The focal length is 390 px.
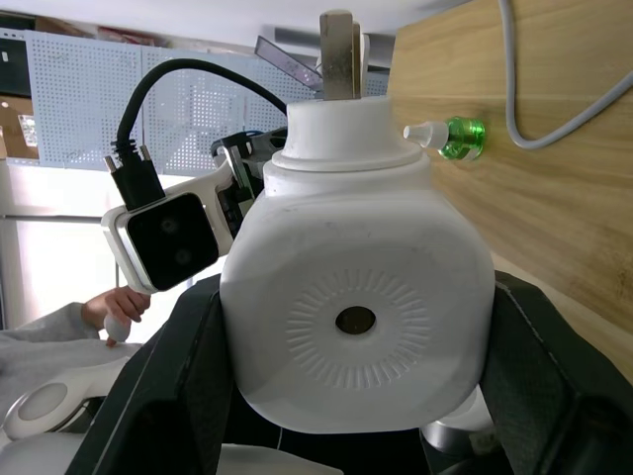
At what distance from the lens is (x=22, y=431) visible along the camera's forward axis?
269 mm

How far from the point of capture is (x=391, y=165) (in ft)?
0.253

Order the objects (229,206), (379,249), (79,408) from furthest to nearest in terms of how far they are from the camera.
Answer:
(79,408) > (229,206) > (379,249)

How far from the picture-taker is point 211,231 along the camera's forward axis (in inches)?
8.20

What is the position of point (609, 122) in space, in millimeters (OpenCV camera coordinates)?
(209, -80, 272)

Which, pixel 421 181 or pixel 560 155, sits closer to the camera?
pixel 421 181

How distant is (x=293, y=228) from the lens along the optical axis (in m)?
0.073

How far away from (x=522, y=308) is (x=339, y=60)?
0.200 feet

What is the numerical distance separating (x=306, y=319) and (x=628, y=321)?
0.274 meters

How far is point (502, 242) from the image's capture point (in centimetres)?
36.8

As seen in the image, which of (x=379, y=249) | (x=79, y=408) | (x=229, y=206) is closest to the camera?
(x=379, y=249)

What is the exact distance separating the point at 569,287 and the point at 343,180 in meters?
0.296

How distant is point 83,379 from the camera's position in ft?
1.012

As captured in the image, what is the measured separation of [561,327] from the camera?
0.068 meters

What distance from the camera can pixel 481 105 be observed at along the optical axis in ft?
1.341

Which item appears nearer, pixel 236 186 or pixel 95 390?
pixel 236 186

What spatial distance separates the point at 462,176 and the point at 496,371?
1.268ft

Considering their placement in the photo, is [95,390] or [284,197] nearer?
[284,197]

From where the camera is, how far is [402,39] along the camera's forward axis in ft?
1.999

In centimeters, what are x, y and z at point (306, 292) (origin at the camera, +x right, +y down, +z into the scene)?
(-0.2, 1.2, 7.8)

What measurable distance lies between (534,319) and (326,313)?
0.128ft

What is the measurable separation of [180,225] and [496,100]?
338 mm

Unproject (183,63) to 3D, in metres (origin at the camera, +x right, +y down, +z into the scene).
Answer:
(-0.080, -0.103, 0.231)
